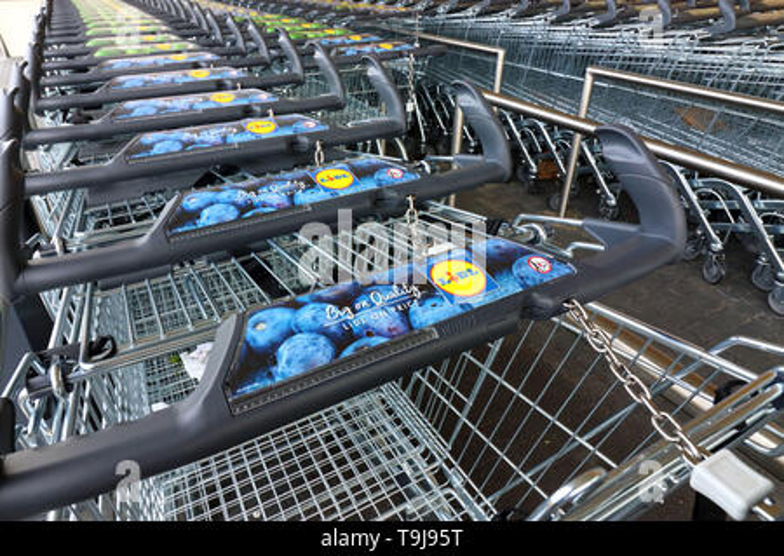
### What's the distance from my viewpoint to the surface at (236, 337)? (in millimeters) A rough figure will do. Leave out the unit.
516

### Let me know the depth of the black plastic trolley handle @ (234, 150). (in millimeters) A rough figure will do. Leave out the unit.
826

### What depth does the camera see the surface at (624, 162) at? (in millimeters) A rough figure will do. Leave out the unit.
630

